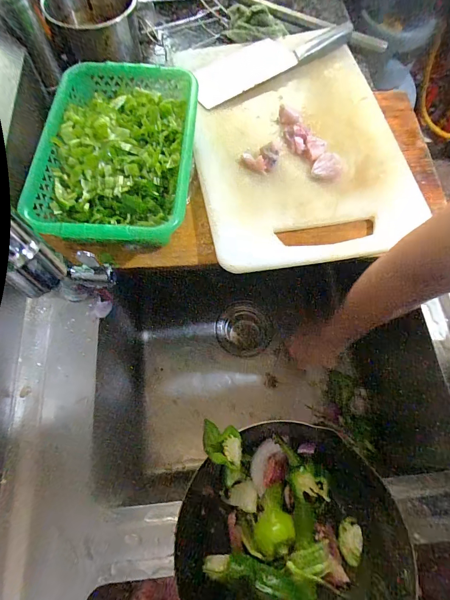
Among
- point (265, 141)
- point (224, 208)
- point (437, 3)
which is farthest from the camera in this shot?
point (437, 3)

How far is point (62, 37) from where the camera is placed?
47.3 cm

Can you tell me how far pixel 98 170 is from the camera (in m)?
0.390

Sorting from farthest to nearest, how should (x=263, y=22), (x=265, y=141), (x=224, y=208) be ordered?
(x=263, y=22)
(x=265, y=141)
(x=224, y=208)

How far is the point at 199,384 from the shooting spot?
619 millimetres

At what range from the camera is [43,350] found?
0.397m

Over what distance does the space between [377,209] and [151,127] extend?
0.317 meters

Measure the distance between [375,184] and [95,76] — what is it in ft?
1.360

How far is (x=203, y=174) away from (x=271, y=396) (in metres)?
0.402

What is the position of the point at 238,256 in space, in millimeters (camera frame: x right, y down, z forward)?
(17, -54, 406)

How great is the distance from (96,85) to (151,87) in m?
0.076

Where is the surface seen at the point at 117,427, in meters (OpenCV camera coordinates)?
(-0.183, 0.217, 0.560)

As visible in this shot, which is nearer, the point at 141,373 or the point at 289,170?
the point at 289,170

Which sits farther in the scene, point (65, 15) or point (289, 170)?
point (65, 15)

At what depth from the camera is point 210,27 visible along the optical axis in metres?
0.590

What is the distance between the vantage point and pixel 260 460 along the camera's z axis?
34.0cm

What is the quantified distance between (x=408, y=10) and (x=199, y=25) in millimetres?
649

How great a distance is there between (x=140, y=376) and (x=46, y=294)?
0.253 meters

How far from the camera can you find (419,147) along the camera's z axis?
19.64 inches

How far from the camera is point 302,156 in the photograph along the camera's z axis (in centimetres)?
46.1

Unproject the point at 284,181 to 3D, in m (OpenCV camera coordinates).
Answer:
(0.081, -0.160, 0.448)

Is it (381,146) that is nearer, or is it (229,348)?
(381,146)

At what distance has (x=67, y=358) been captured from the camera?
403 mm
